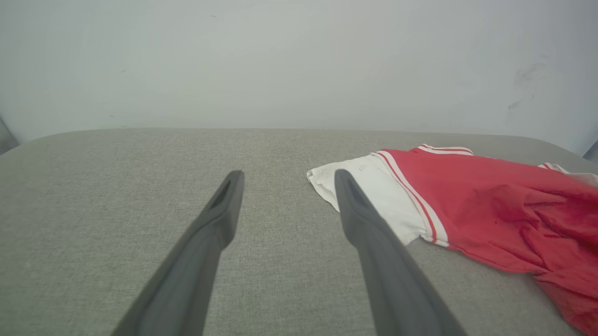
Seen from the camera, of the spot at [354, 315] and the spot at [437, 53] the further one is the spot at [437, 53].
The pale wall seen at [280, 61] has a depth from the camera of 52.1 cm.
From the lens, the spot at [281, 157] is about 32.3 cm away.
